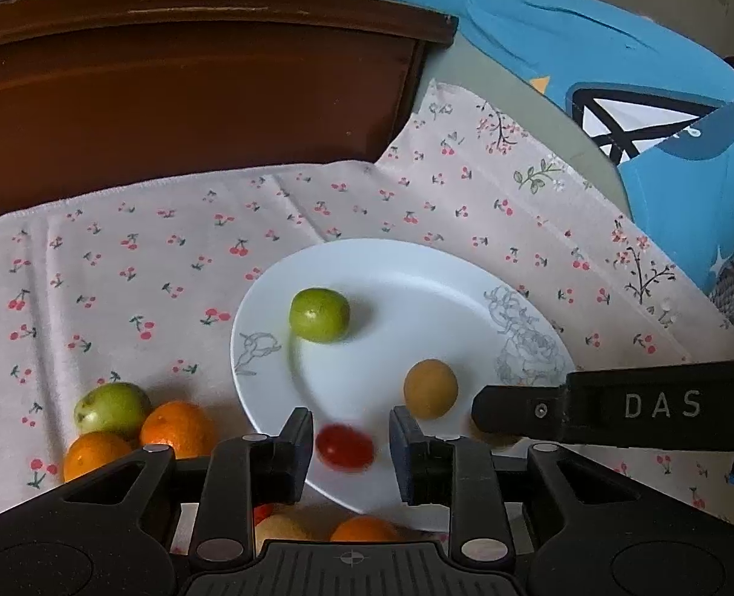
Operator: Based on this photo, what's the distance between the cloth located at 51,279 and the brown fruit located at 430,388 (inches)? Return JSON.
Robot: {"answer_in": 9.3}
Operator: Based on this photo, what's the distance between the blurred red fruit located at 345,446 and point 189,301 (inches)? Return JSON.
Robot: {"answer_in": 5.2}
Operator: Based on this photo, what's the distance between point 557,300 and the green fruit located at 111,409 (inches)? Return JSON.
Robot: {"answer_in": 12.1}
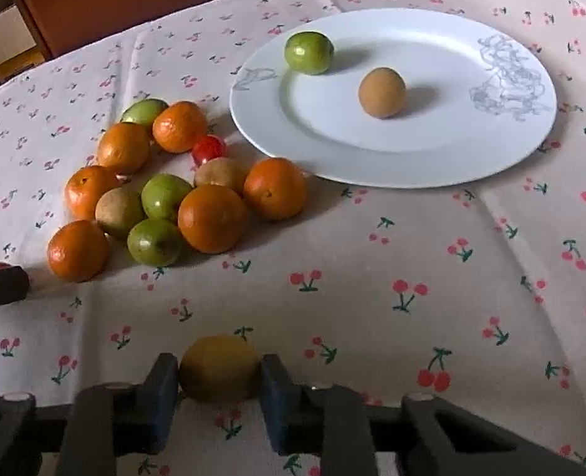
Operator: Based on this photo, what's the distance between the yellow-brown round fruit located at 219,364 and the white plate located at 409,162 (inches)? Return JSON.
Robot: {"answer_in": 5.6}
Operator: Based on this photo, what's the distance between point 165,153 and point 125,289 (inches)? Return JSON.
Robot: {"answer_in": 4.1}
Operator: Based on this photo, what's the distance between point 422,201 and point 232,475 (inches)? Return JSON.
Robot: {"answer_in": 5.7}
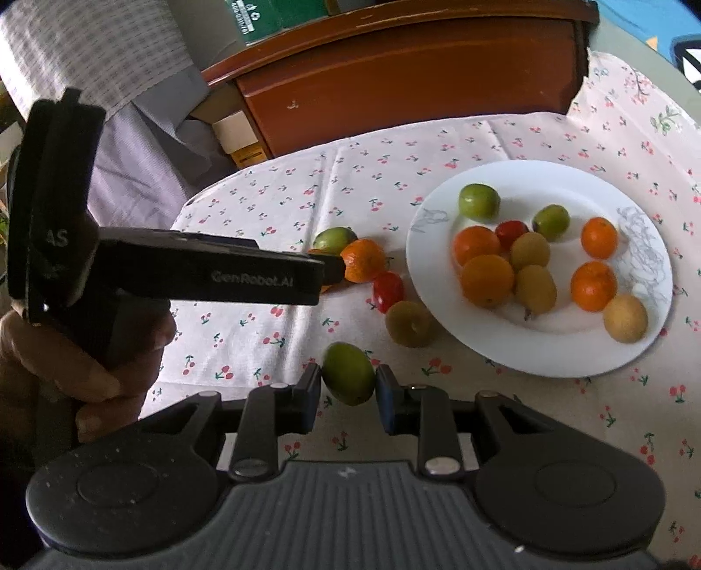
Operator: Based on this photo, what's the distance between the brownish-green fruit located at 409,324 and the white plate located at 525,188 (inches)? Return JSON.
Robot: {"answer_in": 6.7}
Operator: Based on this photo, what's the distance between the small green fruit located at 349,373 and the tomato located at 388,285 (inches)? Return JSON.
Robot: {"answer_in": 3.9}
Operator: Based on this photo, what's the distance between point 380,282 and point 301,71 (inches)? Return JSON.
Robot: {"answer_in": 11.5}
